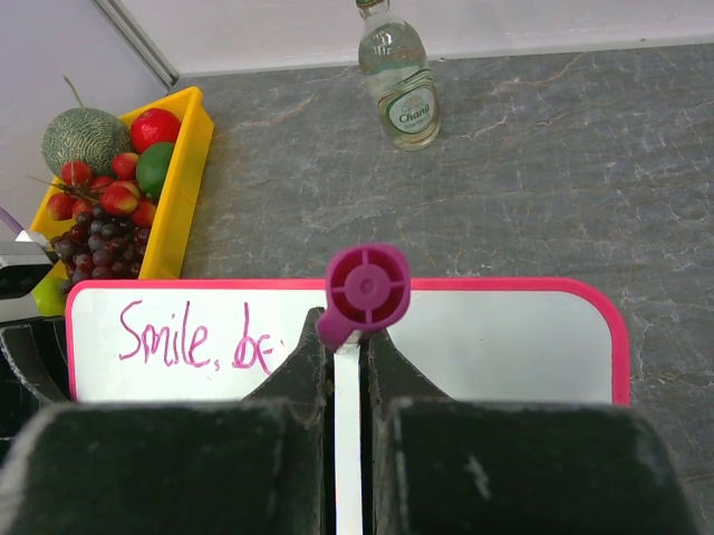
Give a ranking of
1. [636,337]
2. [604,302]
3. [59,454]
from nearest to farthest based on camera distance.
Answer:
[59,454], [604,302], [636,337]

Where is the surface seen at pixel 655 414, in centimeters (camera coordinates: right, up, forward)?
(20.2, -9.8, 29.0)

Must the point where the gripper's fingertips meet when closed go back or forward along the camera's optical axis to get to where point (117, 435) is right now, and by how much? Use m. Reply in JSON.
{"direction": "back", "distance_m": 0.117}

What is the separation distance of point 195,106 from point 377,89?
1.018 feet

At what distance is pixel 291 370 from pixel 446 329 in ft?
0.366

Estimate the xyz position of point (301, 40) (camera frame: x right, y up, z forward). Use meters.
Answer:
(-0.082, 0.350, 0.666)

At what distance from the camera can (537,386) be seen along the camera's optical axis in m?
0.180

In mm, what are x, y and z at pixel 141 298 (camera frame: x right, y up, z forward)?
(-140, -20, 283)

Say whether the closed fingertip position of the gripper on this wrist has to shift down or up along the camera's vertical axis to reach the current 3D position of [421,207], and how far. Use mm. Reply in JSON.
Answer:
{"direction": "up", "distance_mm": 80}

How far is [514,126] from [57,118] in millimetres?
597

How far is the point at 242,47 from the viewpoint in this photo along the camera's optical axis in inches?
28.62

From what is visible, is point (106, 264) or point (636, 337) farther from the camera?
point (106, 264)

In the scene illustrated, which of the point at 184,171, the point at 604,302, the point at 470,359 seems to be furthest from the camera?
the point at 184,171

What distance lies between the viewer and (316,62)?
0.664 metres

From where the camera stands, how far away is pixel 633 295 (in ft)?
1.092

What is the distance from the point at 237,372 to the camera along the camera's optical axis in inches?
9.88

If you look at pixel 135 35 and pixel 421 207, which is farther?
pixel 135 35

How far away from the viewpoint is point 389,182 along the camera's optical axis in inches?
19.05

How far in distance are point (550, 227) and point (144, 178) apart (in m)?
0.490

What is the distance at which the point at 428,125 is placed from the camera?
18.32 inches

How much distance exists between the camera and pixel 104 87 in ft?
2.508

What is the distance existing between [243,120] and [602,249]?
51.8 cm

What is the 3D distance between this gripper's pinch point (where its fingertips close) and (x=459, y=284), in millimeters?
67

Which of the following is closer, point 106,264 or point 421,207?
point 421,207

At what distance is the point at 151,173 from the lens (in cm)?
56.4

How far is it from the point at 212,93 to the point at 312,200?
363 millimetres

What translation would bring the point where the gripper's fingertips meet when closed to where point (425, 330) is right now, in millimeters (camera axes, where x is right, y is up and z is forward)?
(35, -10, 52)
